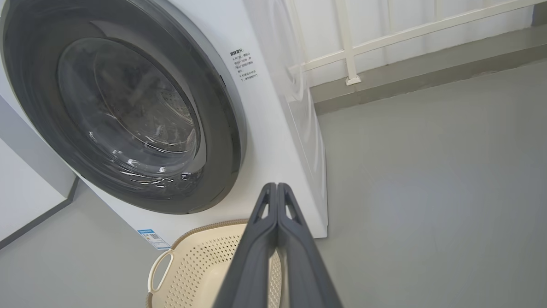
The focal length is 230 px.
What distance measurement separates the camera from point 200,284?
586mm

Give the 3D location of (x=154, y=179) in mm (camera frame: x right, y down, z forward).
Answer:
(-258, 56, 487)

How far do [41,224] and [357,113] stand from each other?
6.296ft

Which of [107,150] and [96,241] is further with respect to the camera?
[96,241]

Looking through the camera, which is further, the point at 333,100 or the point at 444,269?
the point at 333,100

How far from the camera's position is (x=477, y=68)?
0.92 metres

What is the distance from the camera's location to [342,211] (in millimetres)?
622

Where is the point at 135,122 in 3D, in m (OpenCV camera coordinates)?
(-0.302, -0.068, 0.486)

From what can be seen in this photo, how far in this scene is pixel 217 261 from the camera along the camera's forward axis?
1.984 ft

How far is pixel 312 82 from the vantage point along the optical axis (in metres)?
1.17

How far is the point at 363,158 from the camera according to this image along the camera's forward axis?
0.77 metres

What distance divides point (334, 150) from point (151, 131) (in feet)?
2.09

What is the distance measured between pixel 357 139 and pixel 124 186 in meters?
0.77

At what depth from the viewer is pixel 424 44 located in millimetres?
1063

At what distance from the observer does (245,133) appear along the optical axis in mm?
392

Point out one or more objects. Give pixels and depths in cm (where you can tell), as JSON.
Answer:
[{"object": "plain white wall", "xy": [3, 194]}, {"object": "white railing", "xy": [344, 32], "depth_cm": 99.5}]

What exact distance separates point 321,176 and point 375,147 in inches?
11.84

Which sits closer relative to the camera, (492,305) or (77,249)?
(492,305)
